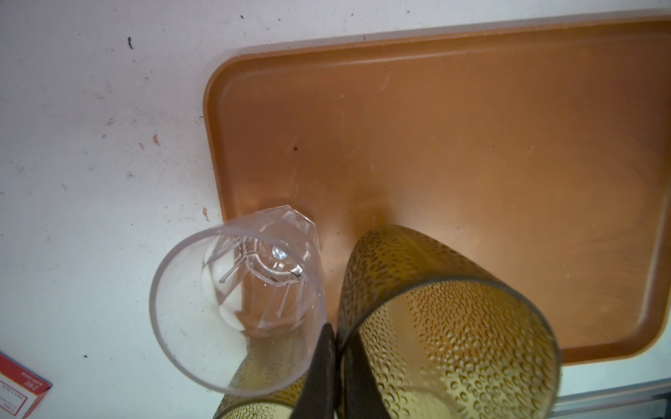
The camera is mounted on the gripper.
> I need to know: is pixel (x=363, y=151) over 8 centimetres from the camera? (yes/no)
yes
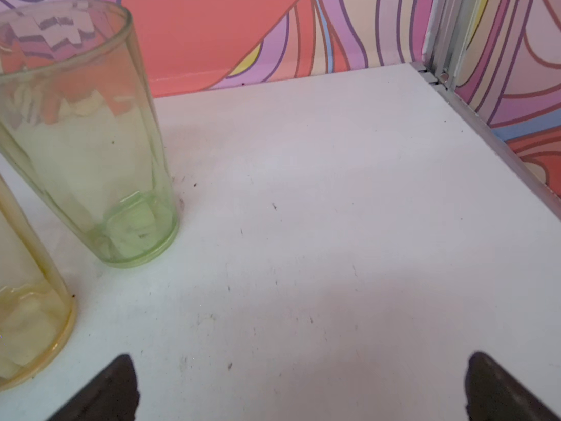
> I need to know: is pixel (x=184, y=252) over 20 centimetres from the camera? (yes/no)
yes
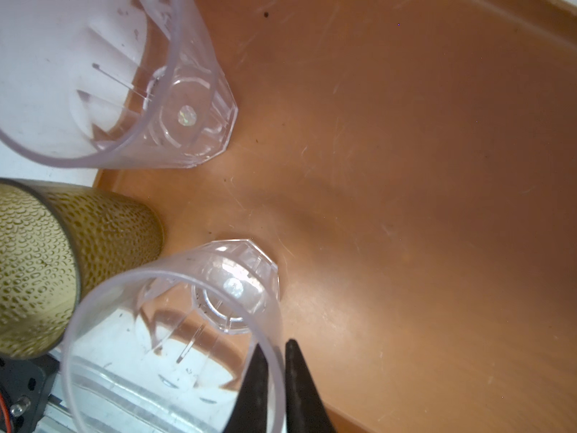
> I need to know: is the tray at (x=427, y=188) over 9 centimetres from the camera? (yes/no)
yes
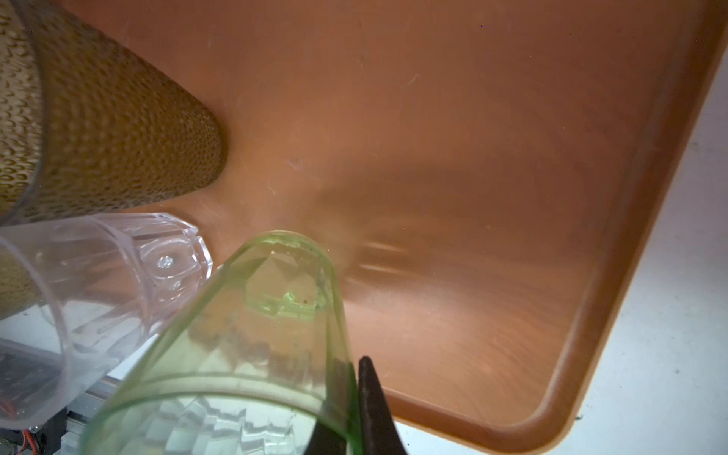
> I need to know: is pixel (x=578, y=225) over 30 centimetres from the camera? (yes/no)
no
